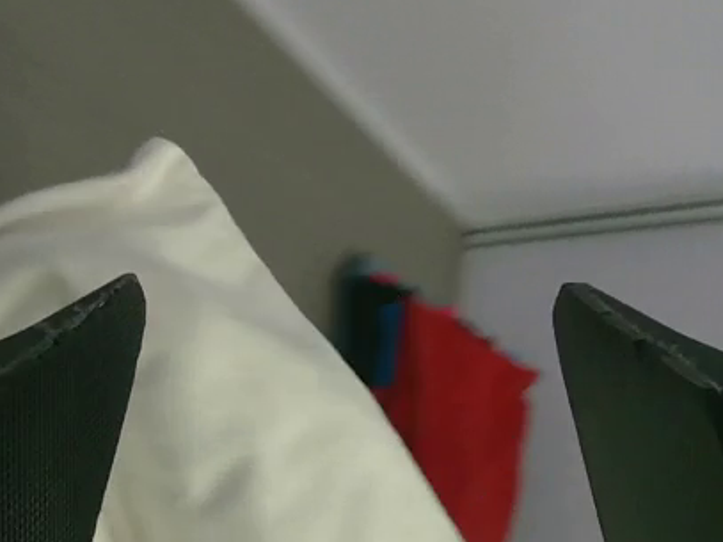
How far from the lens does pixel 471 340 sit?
641 mm

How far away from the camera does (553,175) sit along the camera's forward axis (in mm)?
814

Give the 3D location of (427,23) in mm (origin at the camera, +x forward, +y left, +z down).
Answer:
(603, -58, -219)

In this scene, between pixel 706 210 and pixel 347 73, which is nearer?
pixel 347 73

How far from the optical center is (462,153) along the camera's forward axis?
0.797m

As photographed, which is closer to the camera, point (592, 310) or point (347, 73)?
point (592, 310)

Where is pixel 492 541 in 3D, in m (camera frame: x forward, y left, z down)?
(0.666, -0.123, 0.250)

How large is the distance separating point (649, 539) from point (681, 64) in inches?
23.62

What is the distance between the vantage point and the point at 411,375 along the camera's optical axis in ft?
2.015

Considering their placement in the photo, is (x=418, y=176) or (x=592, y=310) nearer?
(x=592, y=310)

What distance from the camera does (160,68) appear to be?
0.463 m

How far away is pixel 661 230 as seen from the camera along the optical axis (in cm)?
86.8

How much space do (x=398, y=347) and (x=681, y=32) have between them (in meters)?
0.364

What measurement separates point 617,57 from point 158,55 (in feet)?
1.311

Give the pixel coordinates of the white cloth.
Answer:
[210, 461]

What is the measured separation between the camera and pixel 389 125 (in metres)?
0.722

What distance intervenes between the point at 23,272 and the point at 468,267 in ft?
2.109

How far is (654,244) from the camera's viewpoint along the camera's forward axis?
868mm
